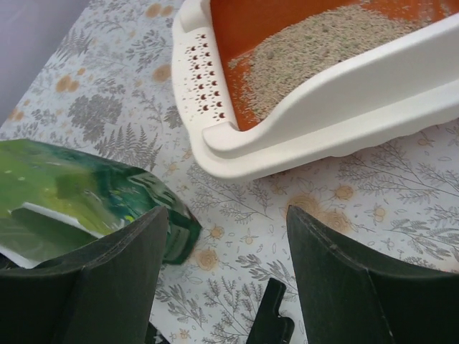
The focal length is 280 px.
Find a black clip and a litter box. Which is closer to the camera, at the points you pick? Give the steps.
Black clip: pixel (271, 329), depth ≈ 31.7 cm
Litter box: pixel (396, 89), depth ≈ 23.6 cm
Depths: 23.6 < 31.7
Closer: litter box
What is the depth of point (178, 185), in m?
0.44
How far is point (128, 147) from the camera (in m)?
0.50
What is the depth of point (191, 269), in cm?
38.5
